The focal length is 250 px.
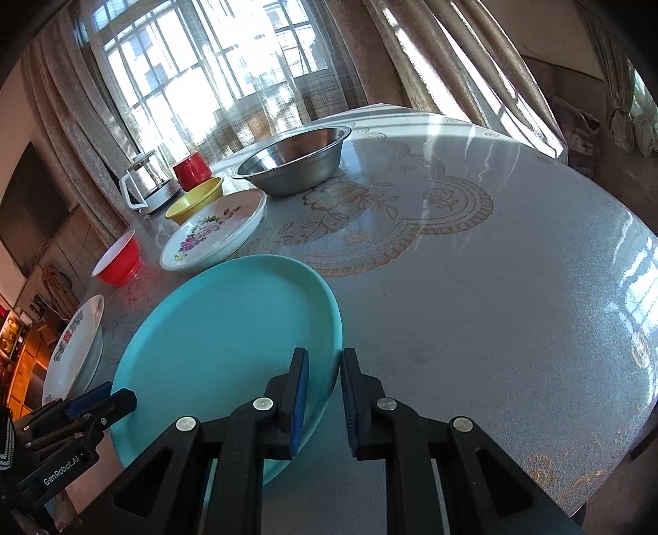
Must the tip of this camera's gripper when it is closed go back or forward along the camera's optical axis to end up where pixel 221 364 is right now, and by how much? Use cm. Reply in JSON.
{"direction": "forward", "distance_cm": 2.6}

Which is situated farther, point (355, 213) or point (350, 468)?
point (355, 213)

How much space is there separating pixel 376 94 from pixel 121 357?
109.7cm

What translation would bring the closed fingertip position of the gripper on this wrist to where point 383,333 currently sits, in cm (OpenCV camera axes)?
(3.5, -0.9, 1.5)

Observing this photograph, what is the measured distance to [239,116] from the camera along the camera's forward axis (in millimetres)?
857

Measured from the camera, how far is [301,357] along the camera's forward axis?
110mm

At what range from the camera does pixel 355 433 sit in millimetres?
69

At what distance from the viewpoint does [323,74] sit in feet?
2.575

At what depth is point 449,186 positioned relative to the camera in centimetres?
22.6

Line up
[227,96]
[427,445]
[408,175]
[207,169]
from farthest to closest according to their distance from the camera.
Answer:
[227,96]
[207,169]
[408,175]
[427,445]

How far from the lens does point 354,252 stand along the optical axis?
0.199 metres

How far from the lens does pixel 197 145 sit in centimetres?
88.0

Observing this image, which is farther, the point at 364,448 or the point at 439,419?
the point at 439,419

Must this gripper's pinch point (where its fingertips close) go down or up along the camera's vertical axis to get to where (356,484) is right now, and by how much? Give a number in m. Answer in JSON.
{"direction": "down", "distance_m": 0.057}

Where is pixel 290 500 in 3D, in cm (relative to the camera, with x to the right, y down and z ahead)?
(-1.6, 10.7, 9.2)

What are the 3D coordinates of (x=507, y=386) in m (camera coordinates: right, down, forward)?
(0.095, 0.051, 0.097)

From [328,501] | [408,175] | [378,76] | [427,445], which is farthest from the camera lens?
[378,76]

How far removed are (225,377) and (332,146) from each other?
0.251 m

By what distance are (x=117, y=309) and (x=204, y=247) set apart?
0.179 metres

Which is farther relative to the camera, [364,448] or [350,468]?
[350,468]

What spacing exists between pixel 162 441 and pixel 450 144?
43.6cm

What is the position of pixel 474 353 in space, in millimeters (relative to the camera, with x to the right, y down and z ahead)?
(82, 36, 116)

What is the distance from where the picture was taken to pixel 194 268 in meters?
0.232

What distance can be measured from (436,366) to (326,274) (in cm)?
10.6

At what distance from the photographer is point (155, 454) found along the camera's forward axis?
4.9 centimetres

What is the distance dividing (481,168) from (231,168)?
0.571 meters

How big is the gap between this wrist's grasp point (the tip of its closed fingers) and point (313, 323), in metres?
0.026
